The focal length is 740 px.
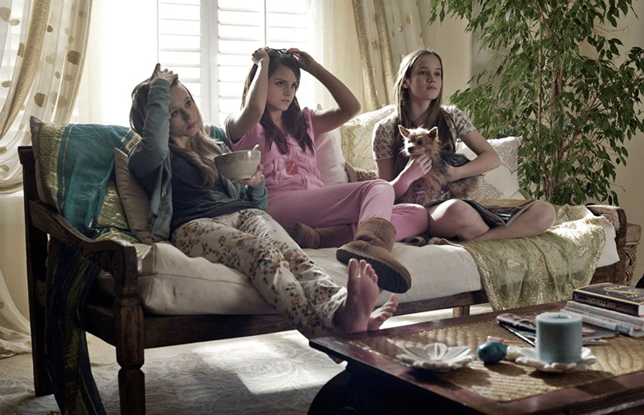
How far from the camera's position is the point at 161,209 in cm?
221

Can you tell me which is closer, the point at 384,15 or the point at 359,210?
the point at 359,210

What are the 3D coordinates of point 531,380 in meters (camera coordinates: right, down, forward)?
(0.36, 0.30, 1.29)

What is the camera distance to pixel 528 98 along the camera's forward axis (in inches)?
140

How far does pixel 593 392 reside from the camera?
1.23m

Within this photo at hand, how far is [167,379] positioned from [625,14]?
250 cm

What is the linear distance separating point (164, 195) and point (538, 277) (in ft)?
4.12

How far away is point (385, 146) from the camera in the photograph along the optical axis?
273 cm

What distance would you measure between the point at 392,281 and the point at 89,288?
83 cm

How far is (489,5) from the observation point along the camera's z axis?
11.2 feet

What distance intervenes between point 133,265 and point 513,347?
886mm

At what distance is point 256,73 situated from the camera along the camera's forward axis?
255cm

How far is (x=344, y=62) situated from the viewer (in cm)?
367

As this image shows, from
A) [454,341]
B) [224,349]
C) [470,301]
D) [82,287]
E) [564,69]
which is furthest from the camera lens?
[564,69]

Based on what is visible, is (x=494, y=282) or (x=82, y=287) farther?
(x=494, y=282)

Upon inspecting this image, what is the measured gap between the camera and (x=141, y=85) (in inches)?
91.1

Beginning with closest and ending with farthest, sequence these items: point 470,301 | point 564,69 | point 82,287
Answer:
point 82,287, point 470,301, point 564,69

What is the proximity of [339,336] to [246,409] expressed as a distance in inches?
29.0

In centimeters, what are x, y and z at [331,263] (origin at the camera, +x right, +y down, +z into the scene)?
(3, 16, 217)

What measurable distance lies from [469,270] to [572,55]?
155 cm

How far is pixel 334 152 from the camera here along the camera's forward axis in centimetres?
281

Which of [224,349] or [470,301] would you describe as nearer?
[470,301]

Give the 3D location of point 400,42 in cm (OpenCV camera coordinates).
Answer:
(39, -83, 373)
